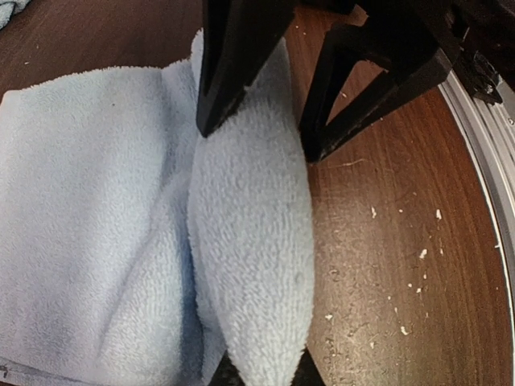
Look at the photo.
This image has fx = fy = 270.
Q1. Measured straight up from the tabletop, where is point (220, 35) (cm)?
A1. 6.5 cm

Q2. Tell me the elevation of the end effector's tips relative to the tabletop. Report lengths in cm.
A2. 2.0 cm

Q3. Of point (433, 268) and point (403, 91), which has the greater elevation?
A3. point (403, 91)

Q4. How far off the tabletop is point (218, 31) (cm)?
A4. 6.6 cm

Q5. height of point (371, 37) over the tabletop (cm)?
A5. 6.9 cm

